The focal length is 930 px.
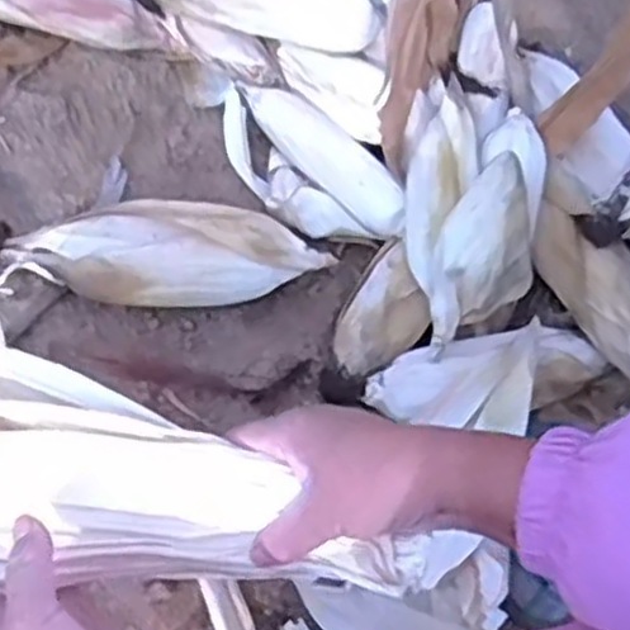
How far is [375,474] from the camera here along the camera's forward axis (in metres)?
0.44

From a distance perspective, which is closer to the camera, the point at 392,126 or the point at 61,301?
the point at 61,301

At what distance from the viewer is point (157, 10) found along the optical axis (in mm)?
998

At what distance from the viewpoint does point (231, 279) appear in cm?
85.8

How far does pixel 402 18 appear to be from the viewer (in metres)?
0.91

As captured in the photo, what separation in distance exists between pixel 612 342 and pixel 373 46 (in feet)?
1.29

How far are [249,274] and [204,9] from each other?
304mm

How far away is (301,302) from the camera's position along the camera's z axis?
36.35 inches

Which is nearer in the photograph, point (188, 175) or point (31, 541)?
point (31, 541)

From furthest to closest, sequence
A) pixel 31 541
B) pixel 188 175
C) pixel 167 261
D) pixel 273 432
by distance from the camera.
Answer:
pixel 188 175 → pixel 167 261 → pixel 273 432 → pixel 31 541

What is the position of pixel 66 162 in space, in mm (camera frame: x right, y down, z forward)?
(-250, -153, 918)

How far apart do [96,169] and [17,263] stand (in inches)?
5.90

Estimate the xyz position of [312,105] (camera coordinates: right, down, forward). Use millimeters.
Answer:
(-3, -222, 980)

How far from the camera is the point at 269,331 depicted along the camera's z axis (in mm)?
894

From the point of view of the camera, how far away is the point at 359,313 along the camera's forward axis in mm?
883

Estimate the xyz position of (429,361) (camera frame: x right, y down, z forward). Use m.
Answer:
(0.103, 0.042, 0.855)

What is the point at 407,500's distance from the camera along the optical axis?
43.1cm

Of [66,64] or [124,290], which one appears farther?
[66,64]

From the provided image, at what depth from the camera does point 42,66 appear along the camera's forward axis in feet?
3.25

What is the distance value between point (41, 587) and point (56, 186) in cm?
58.2

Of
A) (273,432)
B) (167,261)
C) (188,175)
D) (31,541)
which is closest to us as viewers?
(31,541)

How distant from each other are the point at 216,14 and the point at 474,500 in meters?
0.68

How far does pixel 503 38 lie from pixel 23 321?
1.840 feet
